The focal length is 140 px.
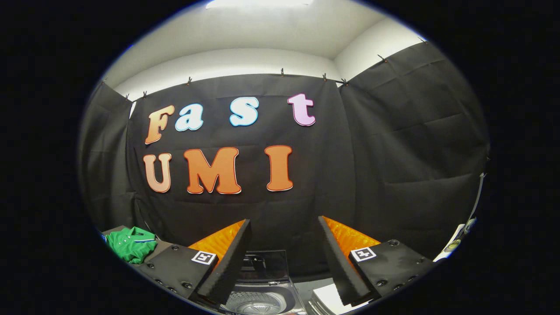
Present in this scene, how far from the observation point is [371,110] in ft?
3.088

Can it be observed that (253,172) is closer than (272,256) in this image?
No

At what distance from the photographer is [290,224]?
2.921ft

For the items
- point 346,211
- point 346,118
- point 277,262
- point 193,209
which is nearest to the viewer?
point 277,262

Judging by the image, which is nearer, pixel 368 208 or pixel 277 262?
pixel 277 262

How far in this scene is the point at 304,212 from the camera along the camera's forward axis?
914mm

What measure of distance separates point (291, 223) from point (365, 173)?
680 mm

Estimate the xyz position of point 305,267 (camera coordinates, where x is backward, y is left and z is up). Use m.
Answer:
(-0.877, -0.176, -0.986)

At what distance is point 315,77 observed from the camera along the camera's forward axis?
117.6 cm

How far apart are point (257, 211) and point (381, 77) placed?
5.019ft

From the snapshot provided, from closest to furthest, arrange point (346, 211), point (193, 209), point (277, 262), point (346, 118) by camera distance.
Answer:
1. point (277, 262)
2. point (193, 209)
3. point (346, 211)
4. point (346, 118)

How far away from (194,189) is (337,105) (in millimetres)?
1388

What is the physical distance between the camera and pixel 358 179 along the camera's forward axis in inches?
39.01

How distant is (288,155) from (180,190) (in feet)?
2.699

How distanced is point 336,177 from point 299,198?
320 mm

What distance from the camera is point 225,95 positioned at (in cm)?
97.6

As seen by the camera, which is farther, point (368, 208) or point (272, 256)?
point (368, 208)

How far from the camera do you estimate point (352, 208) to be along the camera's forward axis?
3.138 ft

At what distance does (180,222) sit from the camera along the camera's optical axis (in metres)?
0.793

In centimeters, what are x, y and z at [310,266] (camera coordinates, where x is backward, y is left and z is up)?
(-88.3, -22.2, -99.2)

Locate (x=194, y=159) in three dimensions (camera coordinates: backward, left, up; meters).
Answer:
(-0.839, 0.605, 0.030)

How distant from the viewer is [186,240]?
0.793 meters

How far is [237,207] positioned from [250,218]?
0.380 feet
